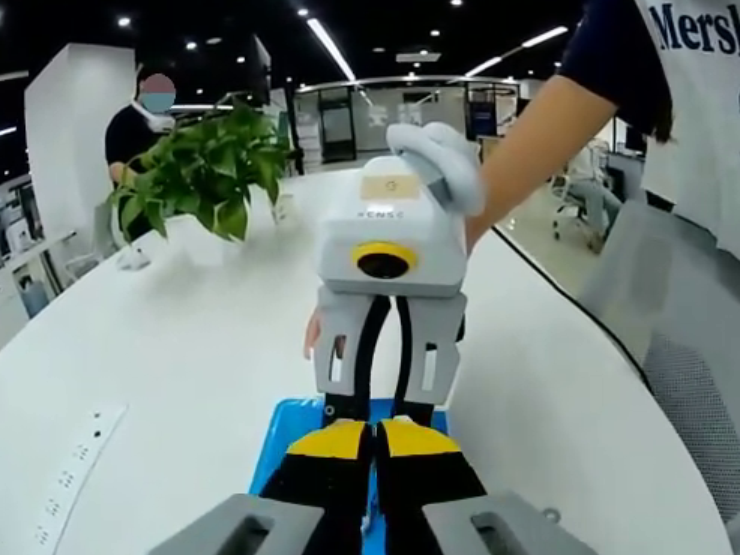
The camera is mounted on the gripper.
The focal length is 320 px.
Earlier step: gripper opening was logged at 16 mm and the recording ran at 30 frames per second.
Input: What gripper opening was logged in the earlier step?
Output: The gripper opening was logged at 16 mm.
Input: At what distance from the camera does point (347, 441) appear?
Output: 9.7 cm
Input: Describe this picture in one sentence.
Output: A wide-angle view across a white table in an office shows a hand-held gripper facing the camera, its yellow and black tips meeting another pair in the foreground, with a leafy green plant and people around.
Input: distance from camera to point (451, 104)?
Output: 493.1 cm
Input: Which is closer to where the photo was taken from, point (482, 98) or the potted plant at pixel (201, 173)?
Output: the potted plant at pixel (201, 173)
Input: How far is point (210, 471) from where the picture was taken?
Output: 20.6 cm
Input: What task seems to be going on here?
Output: Two grippers seem to be brought together tip to tip over something blue on the table.
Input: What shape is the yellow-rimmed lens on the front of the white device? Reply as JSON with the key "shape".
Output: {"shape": "round"}
